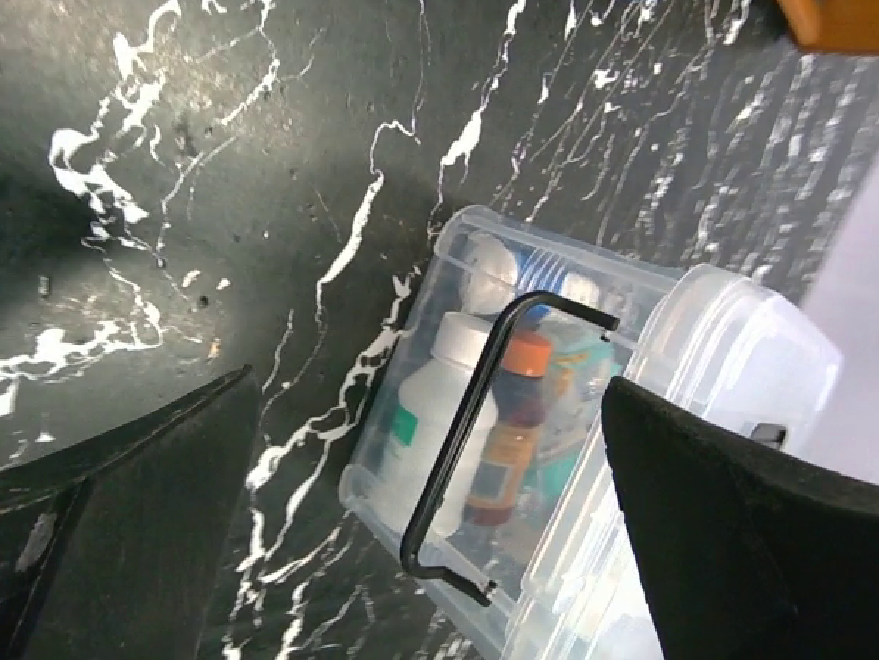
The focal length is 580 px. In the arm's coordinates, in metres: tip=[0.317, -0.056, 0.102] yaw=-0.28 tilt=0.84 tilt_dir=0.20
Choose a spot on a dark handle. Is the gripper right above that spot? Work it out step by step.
Dark handle: at (433, 494)
Going straight down, the gripper lands at: (255, 276)
Error right in the image ~ 0.012 m
Error up in the image ~ -0.056 m
Image right, in the arm's axes = (cos(yaw), sin(yaw)) = (cos(-0.28), sin(-0.28)) = (0.961, -0.276)
Image up, in the arm's axes = (-sin(yaw), cos(yaw)) = (0.276, 0.961)
Move = error right * image right + error up * image up = 0.012 * (0.961, -0.276) + (-0.056) * (0.276, 0.961) = (-0.004, -0.057) m
New position = tip + move = (0.317, -0.056) + (-0.004, -0.057) = (0.313, -0.113) m
Length of the move = sqrt((-0.004)**2 + (-0.057)**2) = 0.057 m
Lined up (within 0.02 m)? 0.057 >= 0.02, so no
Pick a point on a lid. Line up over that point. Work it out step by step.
Lid: at (463, 335)
Going straight down, the gripper lands at: (255, 276)
Error right in the image ~ 0.072 m
Error up in the image ~ -0.041 m
Image right, in the arm's axes = (cos(yaw), sin(yaw)) = (cos(-0.28), sin(-0.28)) = (0.961, -0.276)
Image up, in the arm's axes = (-sin(yaw), cos(yaw)) = (0.276, 0.961)
Move = error right * image right + error up * image up = 0.072 * (0.961, -0.276) + (-0.041) * (0.276, 0.961) = (0.058, -0.059) m
New position = tip + move = (0.317, -0.056) + (0.058, -0.059) = (0.375, -0.115) m
Length of the move = sqrt(0.058**2 + (-0.059)**2) = 0.083 m
Lined up before the move (within 0.02 m)? 0.083 >= 0.02, so no
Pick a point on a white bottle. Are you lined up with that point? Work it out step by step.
White bottle: at (433, 391)
Going straight down, the gripper lands at: (255, 276)
Error right in the image ~ 0.057 m
Error up in the image ~ -0.064 m
Image right, in the arm's axes = (cos(yaw), sin(yaw)) = (cos(-0.28), sin(-0.28)) = (0.961, -0.276)
Image up, in the arm's axes = (-sin(yaw), cos(yaw)) = (0.276, 0.961)
Move = error right * image right + error up * image up = 0.057 * (0.961, -0.276) + (-0.064) * (0.276, 0.961) = (0.037, -0.077) m
New position = tip + move = (0.317, -0.056) + (0.037, -0.077) = (0.354, -0.133) m
Length of the move = sqrt(0.037**2 + (-0.077)**2) = 0.085 m
Lined up (within 0.02 m)? 0.085 >= 0.02, so no
